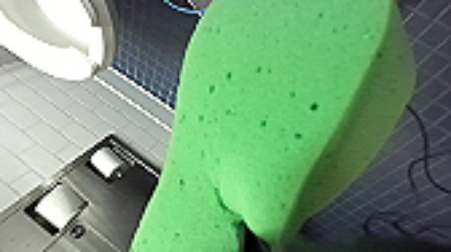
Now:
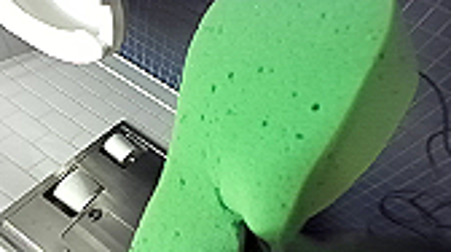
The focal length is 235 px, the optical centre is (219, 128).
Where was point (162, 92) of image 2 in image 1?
[153, 105]
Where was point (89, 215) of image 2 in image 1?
[72, 232]
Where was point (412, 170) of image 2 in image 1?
[394, 193]
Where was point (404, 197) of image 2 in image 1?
[387, 219]
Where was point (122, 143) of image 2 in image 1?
[108, 156]
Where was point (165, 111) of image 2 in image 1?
[154, 124]
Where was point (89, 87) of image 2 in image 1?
[80, 98]
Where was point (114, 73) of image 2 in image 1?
[108, 87]
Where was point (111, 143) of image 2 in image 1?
[98, 156]
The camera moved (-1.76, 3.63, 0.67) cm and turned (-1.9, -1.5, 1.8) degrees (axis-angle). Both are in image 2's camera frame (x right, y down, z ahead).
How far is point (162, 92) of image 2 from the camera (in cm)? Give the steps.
Match in image 1: (153, 105)
Lens distortion: small
With the camera's turn undone = (153, 105) rotated by (1.9, 1.5, -1.8) degrees = (159, 99)
Shift in y = 99 − 92 = 7 px, too small to triangulate
Depth ≈ 112.9 cm
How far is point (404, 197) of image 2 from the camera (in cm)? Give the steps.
Match in image 1: (387, 219)
Lens distortion: small
With the camera's turn undone = (387, 219) rotated by (1.9, 1.5, -1.8) degrees = (397, 206)
Shift in y = 206 − 197 = 9 px, too small to triangulate
Depth ≈ 80.1 cm
